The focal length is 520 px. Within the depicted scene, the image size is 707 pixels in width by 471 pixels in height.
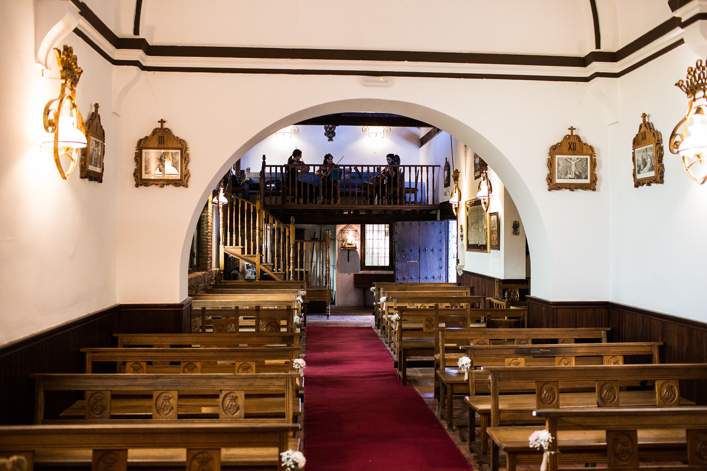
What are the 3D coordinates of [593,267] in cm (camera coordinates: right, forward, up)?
(258, 558, -34)

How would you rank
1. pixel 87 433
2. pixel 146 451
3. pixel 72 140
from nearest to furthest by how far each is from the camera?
pixel 87 433 → pixel 146 451 → pixel 72 140

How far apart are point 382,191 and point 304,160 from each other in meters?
3.80

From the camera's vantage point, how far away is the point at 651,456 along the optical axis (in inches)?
121

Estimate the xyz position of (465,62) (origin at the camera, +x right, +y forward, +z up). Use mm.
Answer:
(1175, 5457, 1829)

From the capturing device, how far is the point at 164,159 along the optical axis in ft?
17.0

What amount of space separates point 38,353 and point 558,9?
5810mm

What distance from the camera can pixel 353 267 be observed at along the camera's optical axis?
15.2 metres

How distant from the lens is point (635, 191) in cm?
516

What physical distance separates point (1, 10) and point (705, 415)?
4584mm

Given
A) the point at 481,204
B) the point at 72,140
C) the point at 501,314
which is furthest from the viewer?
the point at 481,204

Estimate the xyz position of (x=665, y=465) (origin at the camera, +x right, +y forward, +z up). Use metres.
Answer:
(1.83, 3.04, -1.35)

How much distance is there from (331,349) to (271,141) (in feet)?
30.8

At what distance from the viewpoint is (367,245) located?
15578 mm

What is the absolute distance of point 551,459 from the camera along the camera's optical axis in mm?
2672

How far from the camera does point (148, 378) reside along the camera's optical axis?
3.21m

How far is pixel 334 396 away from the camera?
5.89 metres

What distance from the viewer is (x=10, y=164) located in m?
3.23

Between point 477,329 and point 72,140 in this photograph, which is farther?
point 477,329

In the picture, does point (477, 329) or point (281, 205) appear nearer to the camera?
point (477, 329)

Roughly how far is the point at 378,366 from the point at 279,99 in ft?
13.3

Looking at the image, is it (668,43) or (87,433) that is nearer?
(87,433)

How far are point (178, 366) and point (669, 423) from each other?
335 cm
